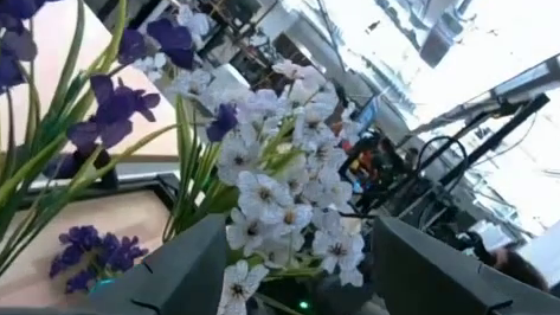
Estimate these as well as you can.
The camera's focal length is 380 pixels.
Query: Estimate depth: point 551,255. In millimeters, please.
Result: 4100
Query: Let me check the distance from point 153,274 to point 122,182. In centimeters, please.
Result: 63.7
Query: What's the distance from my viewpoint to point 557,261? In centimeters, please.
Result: 405.7
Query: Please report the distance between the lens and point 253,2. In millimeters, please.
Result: 5065
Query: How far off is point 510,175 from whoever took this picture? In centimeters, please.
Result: 467.0
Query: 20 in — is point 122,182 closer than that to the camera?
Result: no
